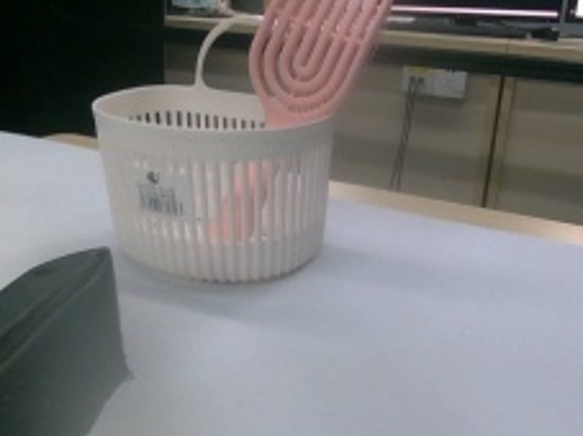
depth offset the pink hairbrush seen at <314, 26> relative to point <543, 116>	-1.026 m.
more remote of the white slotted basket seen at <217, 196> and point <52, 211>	Point <52, 211>.
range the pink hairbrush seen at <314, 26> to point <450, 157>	1.230 m.
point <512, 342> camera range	0.291 m.
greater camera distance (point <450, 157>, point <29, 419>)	Point <450, 157>.
